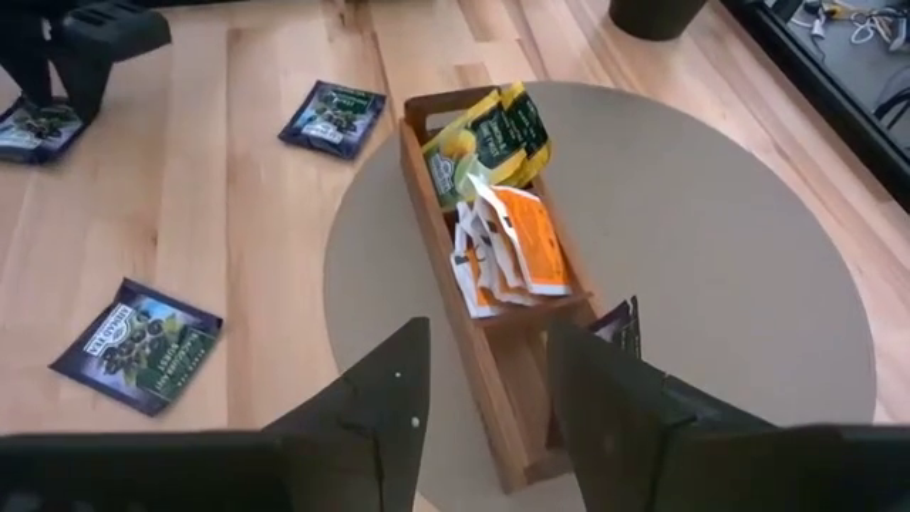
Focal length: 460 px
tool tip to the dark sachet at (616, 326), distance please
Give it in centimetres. 13.0 centimetres
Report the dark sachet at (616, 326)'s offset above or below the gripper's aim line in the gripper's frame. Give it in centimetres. down: 5.1 centimetres
